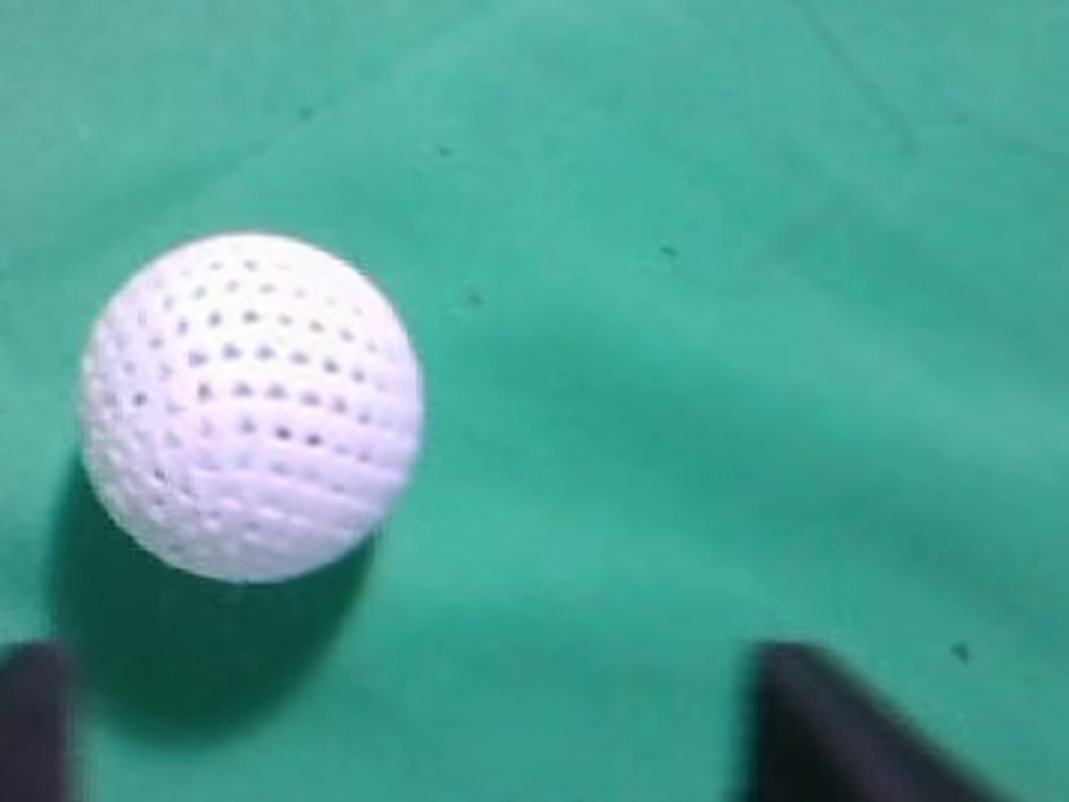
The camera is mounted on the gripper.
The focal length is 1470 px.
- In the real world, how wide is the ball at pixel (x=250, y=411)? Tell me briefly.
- 3.8 cm or so.
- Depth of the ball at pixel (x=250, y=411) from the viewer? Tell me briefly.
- 15.5 cm.
